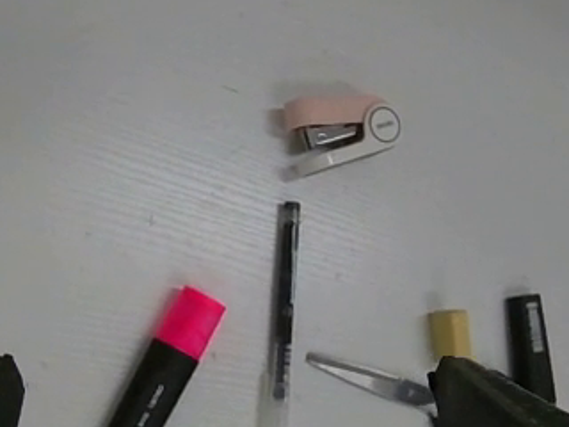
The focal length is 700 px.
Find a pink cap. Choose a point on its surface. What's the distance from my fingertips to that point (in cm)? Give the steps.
Where the fingertips would meet: pixel (226, 370), depth: about 14.9 cm
Pink cap: pixel (187, 328), depth: about 35.7 cm
Forward = object depth - fingertip depth = 35.7 - 14.9 = 20.8 cm
Right of the fingertips: about -2.8 cm
Down from the fingertips: about 0.1 cm
Distance = sqrt(forward^2 + right^2 + down^2) = sqrt(20.8^2 + (-2.8)^2 + 0.1^2) = 21.0 cm
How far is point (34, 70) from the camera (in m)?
0.34
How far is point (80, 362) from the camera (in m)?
0.35
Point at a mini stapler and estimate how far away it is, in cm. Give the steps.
Position in the image: (345, 128)
Edge pixels: (297, 138), (398, 119)
Size in pixels = sqrt((398 - 297)^2 + (138 - 119)^2) = 103 px
Actual size: about 6.0 cm
Depth = focal length * actual size / size in pixels = 700 * 6.0 / 103 = 40.8 cm
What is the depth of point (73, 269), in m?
0.35
